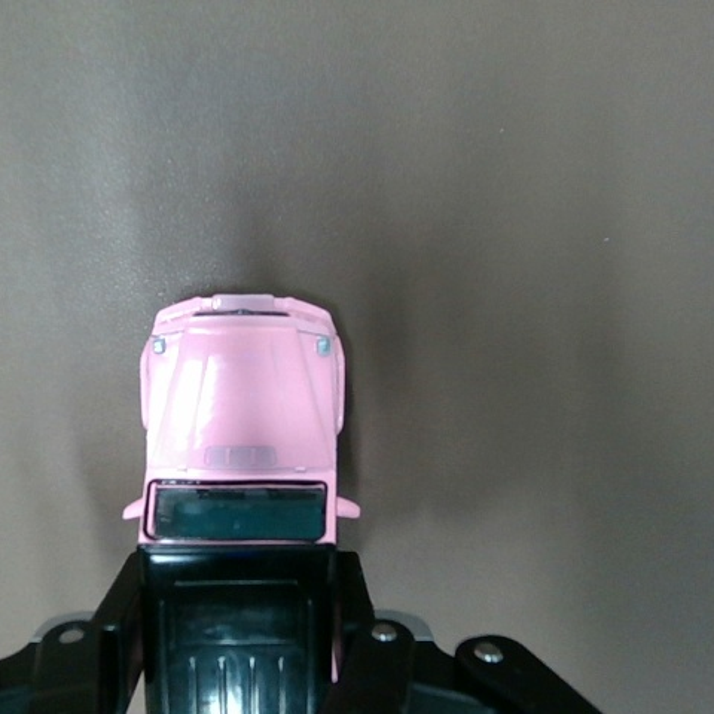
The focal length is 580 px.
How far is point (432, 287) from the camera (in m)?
0.157
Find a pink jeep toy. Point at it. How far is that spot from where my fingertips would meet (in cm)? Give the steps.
Where the fingertips would meet: at (242, 581), depth ≈ 16.4 cm
Pink jeep toy: at (241, 371), depth ≈ 13.2 cm
Ahead = object depth - fingertip depth = 13.2 - 16.4 = -3.2 cm
Right of the fingertips ≈ 0.2 cm
Down from the fingertips ≈ -6.0 cm
Straight-line distance = sqrt(ahead^2 + right^2 + down^2) = sqrt((-3.2)^2 + 0.2^2 + (-6.0)^2) = 6.8 cm
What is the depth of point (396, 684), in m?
0.095
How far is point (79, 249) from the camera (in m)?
0.155
